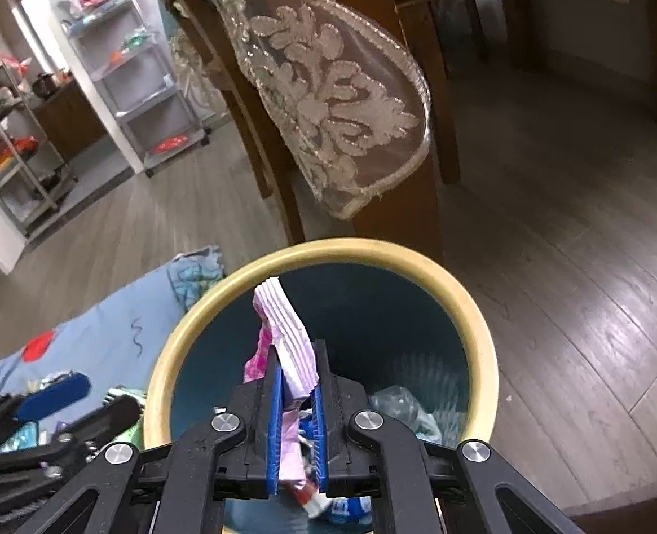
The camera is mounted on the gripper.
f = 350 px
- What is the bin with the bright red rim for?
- The bin's rim is pale yellow, not red, and the bin holds trash.
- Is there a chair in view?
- Yes, a wooden one.
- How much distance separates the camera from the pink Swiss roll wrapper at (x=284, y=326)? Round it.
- Approximately 12 cm
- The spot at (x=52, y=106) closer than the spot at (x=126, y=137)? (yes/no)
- No
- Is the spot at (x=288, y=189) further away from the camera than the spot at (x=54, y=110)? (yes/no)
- No
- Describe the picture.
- A black gripper with blue pads holds a pink and white wrapper over a trash bin on a wood-look floor, with a covered wooden chair and shelves behind.
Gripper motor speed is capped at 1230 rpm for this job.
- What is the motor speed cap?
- The gripper motor speed is capped at 1230 rpm.
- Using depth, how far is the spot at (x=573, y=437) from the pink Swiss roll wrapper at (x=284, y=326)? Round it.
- Approximately 45 cm
